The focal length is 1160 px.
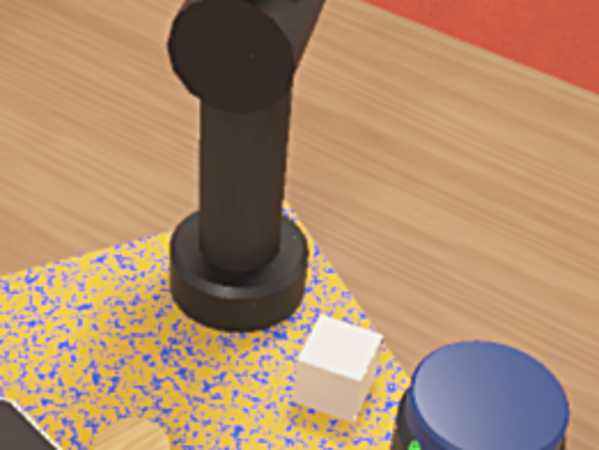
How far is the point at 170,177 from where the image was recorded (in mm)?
731

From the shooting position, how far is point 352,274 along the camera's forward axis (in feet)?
2.224

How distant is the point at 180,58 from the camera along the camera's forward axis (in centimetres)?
52.5

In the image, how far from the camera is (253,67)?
0.519 m

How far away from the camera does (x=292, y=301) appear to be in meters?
0.633

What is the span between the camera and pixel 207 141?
57.1 centimetres
